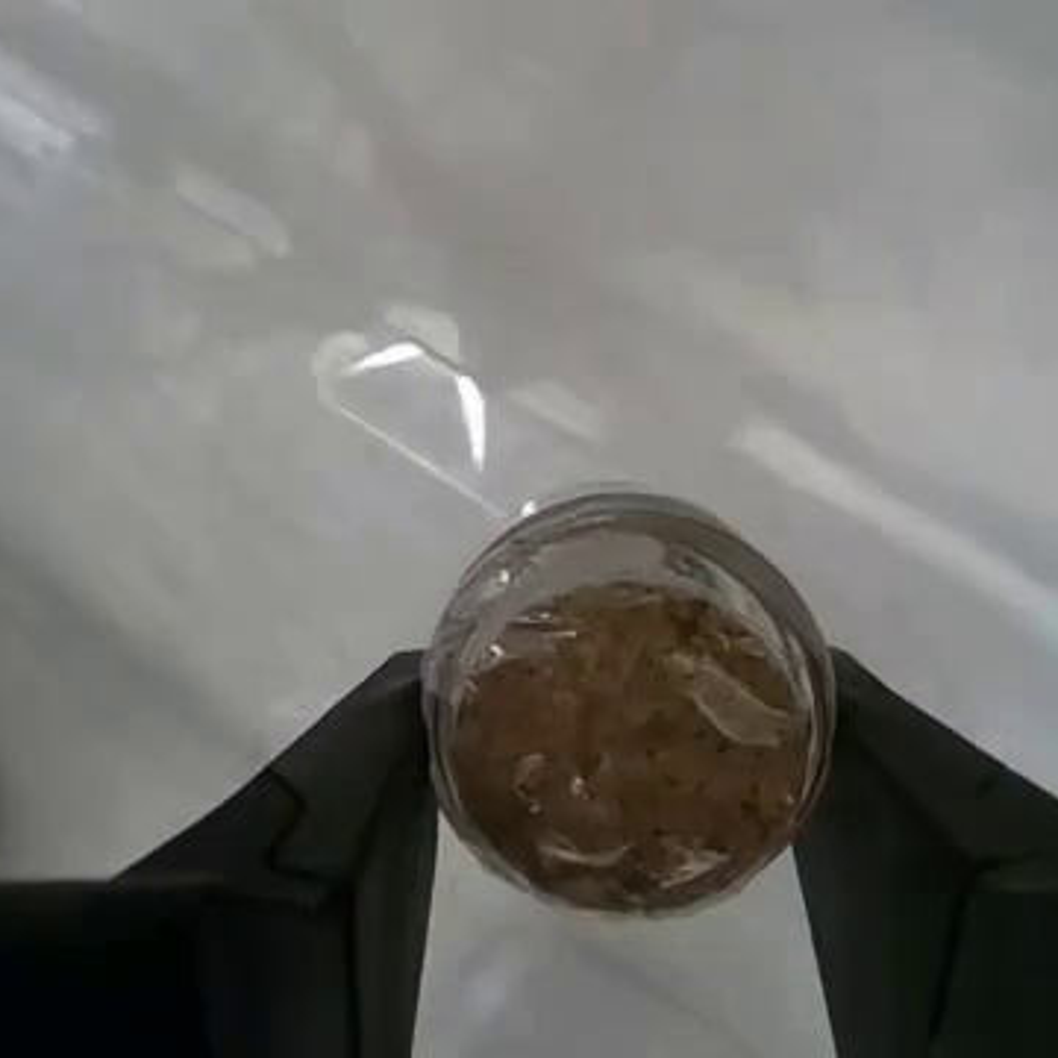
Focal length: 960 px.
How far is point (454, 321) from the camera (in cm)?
21.7
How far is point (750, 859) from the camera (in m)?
0.09
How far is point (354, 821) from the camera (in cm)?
6.9
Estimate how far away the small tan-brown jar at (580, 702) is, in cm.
8.9
